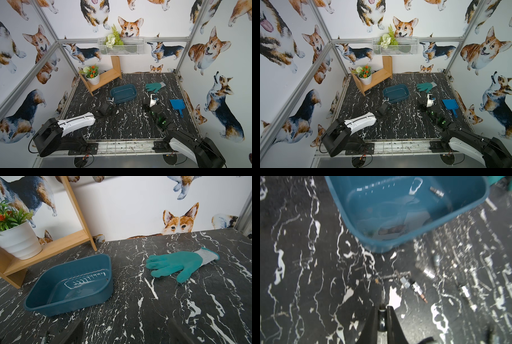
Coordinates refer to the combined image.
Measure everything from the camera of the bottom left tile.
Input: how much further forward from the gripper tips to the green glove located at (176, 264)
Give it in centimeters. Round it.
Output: That'd be 23cm.
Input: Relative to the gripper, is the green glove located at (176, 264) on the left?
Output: no
